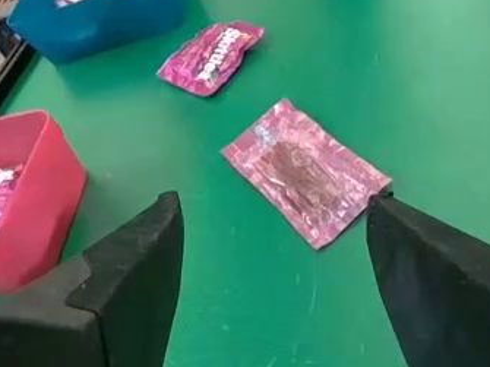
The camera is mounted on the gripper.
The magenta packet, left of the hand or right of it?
left

